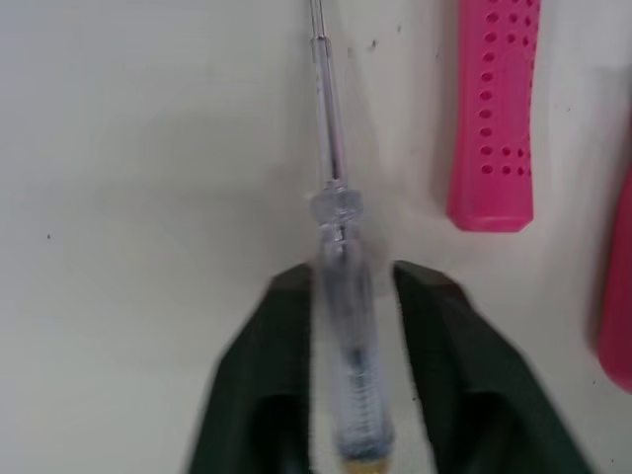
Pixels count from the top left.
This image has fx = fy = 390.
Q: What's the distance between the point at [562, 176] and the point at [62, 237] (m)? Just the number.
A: 0.129
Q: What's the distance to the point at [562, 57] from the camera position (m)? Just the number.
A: 0.103
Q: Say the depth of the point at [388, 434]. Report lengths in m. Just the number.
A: 0.096
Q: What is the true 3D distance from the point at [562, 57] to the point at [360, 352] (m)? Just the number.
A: 0.095
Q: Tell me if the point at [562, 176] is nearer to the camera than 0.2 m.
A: yes
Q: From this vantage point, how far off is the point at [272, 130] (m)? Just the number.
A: 0.093
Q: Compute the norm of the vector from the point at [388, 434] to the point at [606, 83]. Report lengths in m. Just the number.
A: 0.111
